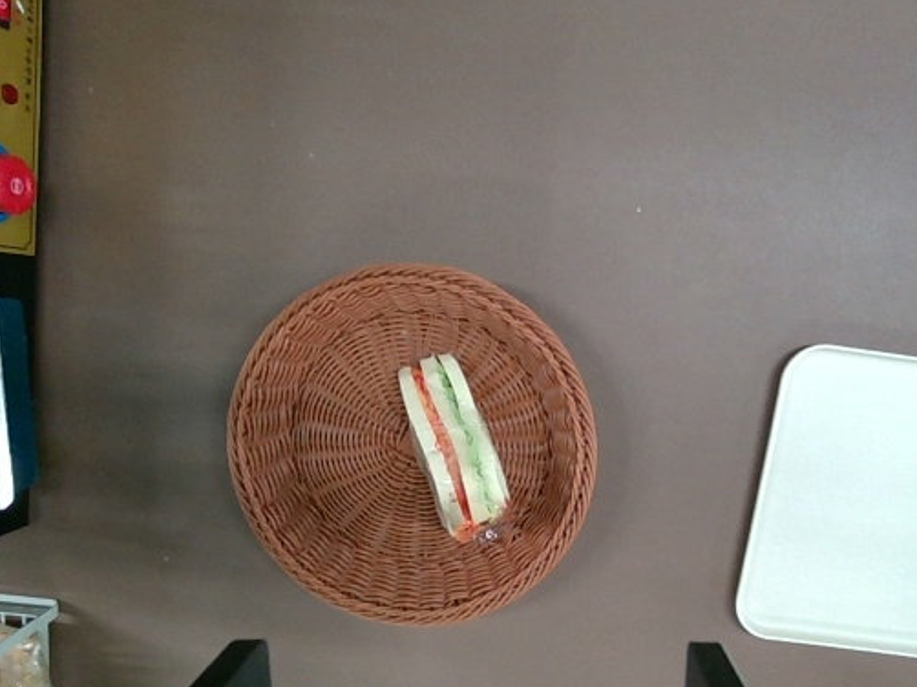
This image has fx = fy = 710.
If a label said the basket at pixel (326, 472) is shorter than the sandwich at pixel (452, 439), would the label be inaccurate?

Yes.

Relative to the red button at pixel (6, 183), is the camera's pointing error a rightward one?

Yes.

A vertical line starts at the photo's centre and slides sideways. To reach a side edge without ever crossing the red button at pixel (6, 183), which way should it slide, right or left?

Right.

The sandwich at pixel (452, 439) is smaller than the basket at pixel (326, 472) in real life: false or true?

True.

